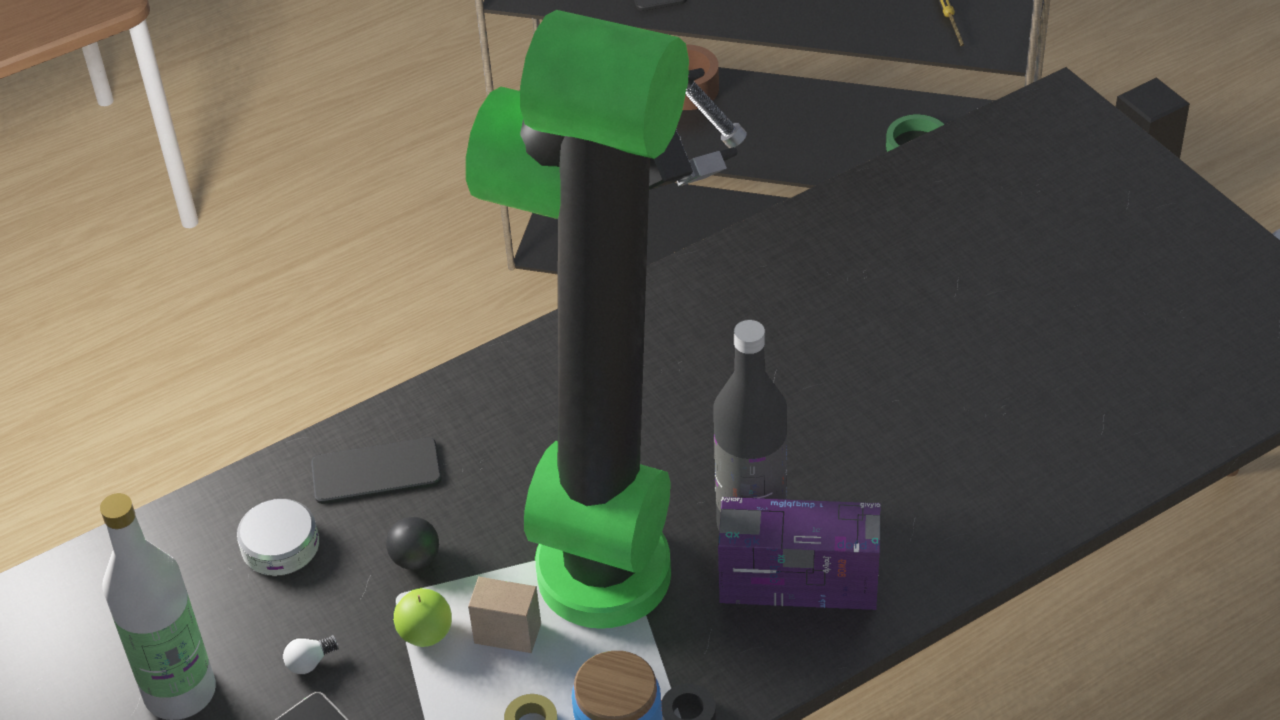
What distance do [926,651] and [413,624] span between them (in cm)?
102.0

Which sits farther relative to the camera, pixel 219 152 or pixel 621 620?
pixel 219 152

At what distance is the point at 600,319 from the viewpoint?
2.082 meters

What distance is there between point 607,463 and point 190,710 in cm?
50.4

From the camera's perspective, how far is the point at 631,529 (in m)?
2.212

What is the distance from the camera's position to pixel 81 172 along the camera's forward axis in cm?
382.7

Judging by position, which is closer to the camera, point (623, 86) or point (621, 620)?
point (623, 86)

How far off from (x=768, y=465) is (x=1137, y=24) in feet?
6.510

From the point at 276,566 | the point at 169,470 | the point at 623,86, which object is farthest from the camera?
the point at 169,470

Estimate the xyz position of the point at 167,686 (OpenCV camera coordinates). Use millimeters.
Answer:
(-475, 328, 2222)

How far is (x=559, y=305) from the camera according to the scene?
2111mm

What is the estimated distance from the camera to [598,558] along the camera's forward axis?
88.69 inches

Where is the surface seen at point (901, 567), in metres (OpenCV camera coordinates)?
(0.279, 0.221, 2.356)

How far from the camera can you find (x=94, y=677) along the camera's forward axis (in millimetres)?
2305

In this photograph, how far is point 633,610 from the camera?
230.4 centimetres

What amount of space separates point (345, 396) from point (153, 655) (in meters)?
1.281

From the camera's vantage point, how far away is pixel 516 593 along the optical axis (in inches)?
89.47

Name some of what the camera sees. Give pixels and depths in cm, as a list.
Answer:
- box [505,614]: 225.9 cm
- bottle [154,618]: 214.2 cm
